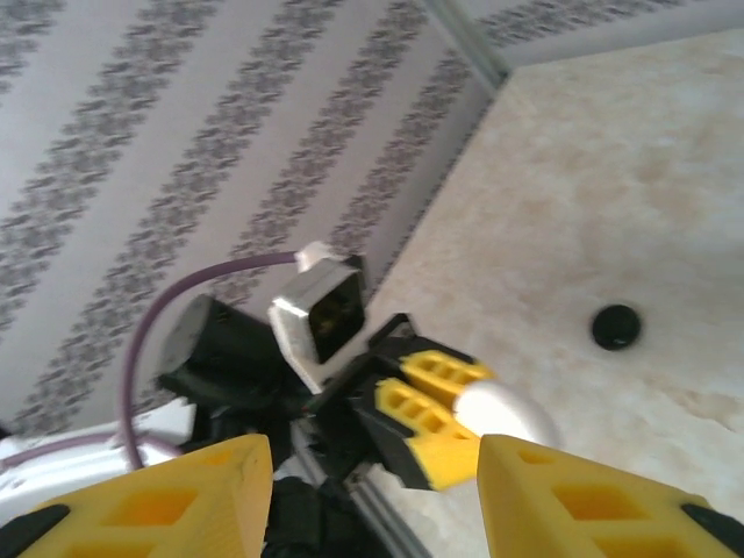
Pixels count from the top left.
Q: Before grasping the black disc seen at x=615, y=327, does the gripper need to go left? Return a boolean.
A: False
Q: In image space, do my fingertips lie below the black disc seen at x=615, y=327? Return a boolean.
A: True
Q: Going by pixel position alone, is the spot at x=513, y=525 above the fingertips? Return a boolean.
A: False
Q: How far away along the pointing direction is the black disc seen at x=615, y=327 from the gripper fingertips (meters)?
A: 0.319
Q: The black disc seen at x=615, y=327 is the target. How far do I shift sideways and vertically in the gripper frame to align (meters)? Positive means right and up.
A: 0.243, -0.163
